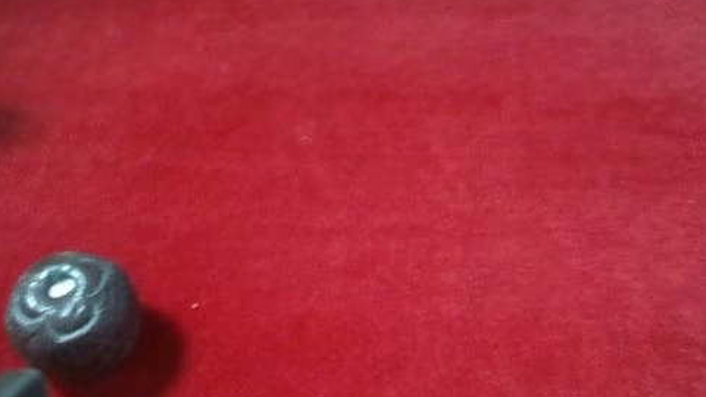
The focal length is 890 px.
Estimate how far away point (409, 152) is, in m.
0.521
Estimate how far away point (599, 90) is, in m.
0.553
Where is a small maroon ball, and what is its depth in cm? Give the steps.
Location: (72, 312)
Endpoints: (63, 381), (84, 253)
Span in pixels = sqrt((84 - 63)^2 + (381 - 253)^2) = 130 px
True span: about 5.8 cm
Depth = focal length * true span / span in pixels = 890 * 5.8 / 130 = 39.7 cm
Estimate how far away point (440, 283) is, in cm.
46.4
